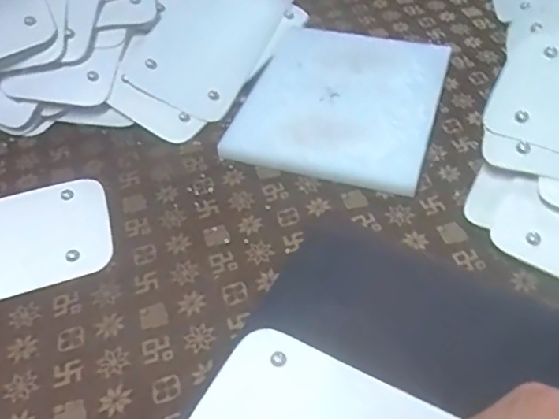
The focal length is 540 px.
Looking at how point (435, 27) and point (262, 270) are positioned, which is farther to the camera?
point (435, 27)

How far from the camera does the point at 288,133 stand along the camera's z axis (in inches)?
21.74

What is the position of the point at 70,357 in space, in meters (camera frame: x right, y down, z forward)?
(-0.163, 0.116, 0.421)

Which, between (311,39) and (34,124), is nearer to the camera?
(34,124)

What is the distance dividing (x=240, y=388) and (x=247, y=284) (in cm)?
9.6

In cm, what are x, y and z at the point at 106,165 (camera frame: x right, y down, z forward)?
(-18.0, -4.6, 56.1)

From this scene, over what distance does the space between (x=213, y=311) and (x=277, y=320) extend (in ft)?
0.18

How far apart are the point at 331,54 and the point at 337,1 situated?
152 millimetres

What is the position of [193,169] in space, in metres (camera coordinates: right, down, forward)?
(-0.087, -0.040, 0.547)

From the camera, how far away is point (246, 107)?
58.5cm

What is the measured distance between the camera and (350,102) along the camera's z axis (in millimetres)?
589

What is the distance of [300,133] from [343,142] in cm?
4.5

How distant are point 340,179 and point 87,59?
0.31 metres

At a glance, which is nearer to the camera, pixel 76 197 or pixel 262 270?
pixel 262 270

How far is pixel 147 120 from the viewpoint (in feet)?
1.94

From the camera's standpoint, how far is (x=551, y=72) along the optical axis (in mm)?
498

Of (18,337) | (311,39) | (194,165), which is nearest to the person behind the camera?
(18,337)

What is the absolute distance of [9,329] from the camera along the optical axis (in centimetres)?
43.9

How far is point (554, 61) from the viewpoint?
0.50m

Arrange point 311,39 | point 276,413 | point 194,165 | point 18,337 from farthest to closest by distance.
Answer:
1. point 311,39
2. point 194,165
3. point 18,337
4. point 276,413

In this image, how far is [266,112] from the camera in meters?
0.57

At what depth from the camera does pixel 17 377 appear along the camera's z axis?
411 millimetres

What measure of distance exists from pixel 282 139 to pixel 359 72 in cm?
13.7
